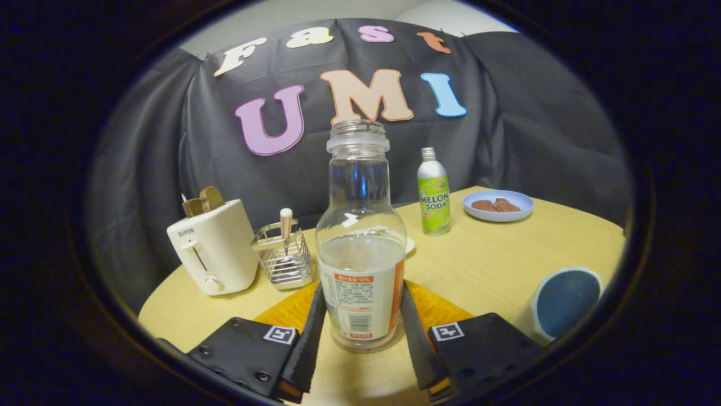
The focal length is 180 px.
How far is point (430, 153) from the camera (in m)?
0.308
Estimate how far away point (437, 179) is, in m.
0.307
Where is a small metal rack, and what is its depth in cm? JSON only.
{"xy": [284, 254], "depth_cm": 25.3}
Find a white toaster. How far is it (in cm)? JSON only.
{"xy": [211, 235], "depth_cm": 19.7}
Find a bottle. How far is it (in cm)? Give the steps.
Pixel: (361, 227)
Edge pixels: (315, 236), (405, 236)
Size in pixels = 405 - 315 = 90 px
Real size ≈ 5.3 cm
Depth = focal length × real size / size in pixels = 180 × 5.3 / 90 = 10.6 cm
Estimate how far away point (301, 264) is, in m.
0.247
